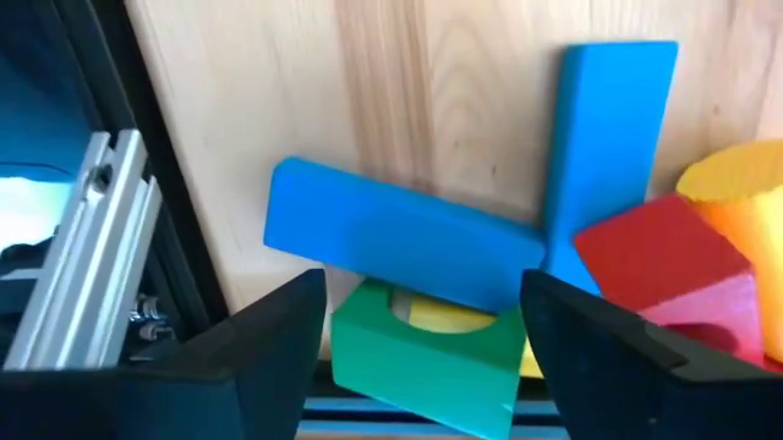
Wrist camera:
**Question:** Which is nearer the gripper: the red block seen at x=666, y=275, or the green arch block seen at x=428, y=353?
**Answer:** the green arch block

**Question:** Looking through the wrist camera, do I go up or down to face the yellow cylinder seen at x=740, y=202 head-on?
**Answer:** up

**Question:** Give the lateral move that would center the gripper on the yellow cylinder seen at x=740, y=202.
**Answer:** 3.0 inches to the right

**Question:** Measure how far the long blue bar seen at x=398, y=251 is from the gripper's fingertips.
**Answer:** around 0.8 inches

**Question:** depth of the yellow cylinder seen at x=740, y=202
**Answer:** around 3.8 inches

